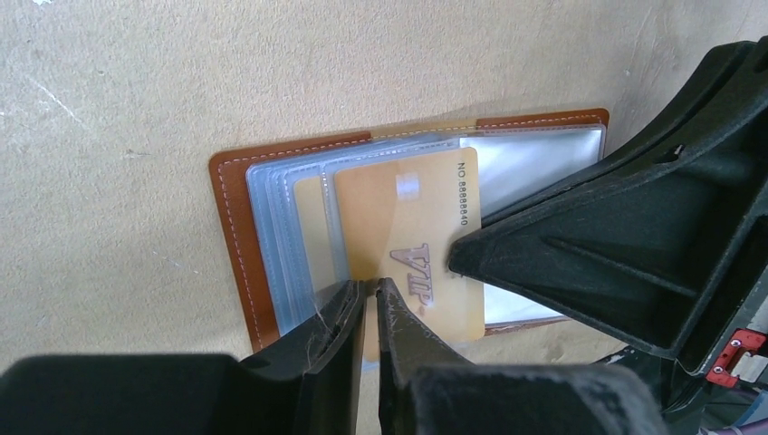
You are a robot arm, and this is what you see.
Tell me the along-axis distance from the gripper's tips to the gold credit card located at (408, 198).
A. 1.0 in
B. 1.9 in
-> A.
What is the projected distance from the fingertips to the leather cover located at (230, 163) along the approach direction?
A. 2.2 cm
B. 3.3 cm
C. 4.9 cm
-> A.
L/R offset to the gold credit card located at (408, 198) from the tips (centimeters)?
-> right 1.5 cm
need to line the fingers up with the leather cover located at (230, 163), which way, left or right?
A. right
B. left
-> B.
